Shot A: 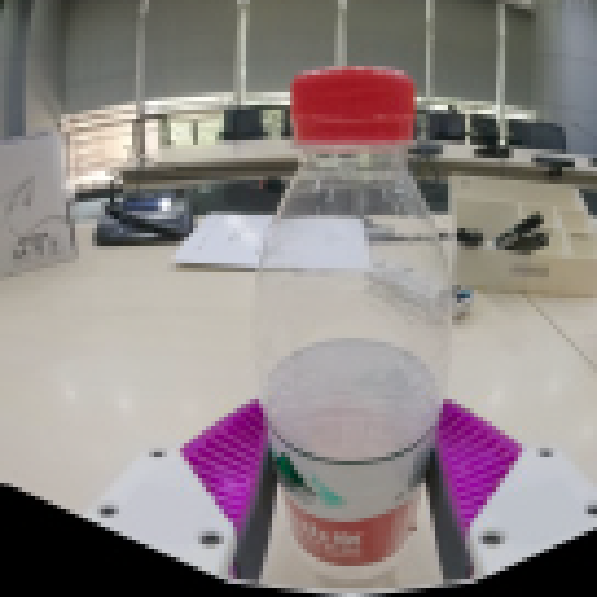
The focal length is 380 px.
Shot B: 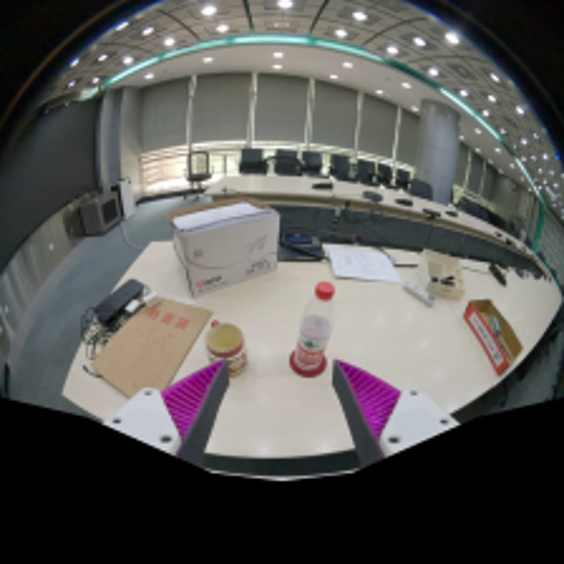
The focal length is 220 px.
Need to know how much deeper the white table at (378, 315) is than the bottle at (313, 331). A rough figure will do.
Something like 25 cm.
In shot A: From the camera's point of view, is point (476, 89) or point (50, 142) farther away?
My answer is point (476, 89).
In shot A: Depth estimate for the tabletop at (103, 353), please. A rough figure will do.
Around 36 cm.
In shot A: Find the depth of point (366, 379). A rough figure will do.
Roughly 9 cm from the viewpoint.
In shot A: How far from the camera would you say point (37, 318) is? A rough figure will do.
The camera is 41 cm from point (37, 318).
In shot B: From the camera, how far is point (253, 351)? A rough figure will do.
It's about 52 cm away.
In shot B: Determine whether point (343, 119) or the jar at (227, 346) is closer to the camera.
It looks like the jar at (227, 346) is nearer.
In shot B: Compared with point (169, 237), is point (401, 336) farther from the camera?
nope
